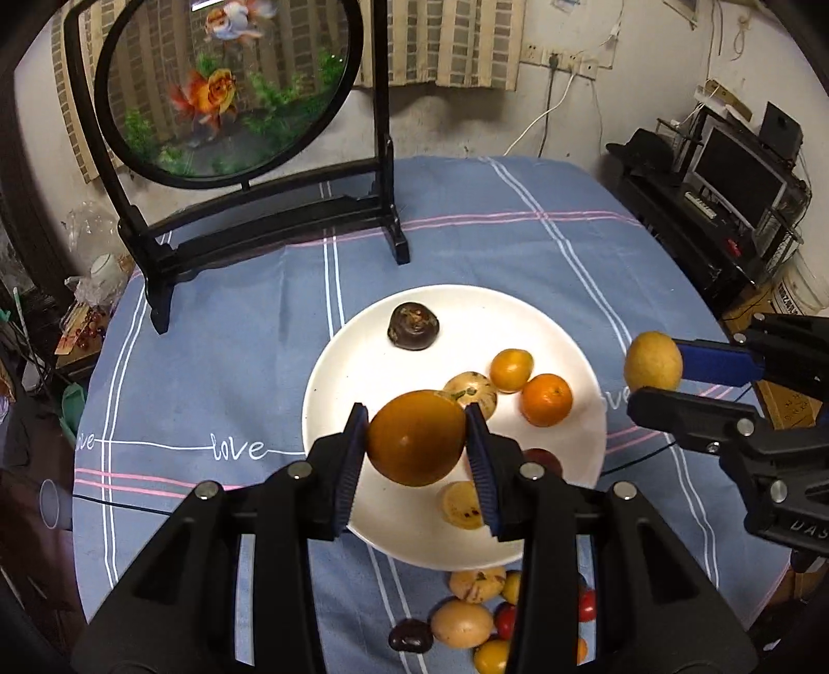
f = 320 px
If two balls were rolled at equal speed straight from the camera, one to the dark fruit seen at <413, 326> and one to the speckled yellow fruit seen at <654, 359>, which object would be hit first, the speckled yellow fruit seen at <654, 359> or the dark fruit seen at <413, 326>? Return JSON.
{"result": "the speckled yellow fruit"}
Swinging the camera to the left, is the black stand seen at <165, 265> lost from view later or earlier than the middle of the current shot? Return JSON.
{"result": "later"}
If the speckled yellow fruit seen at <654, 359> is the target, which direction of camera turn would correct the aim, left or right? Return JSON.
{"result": "right"}
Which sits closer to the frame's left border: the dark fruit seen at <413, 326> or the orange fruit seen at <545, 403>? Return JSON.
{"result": "the dark fruit"}
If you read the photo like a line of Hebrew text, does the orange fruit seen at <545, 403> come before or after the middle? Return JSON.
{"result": "before"}
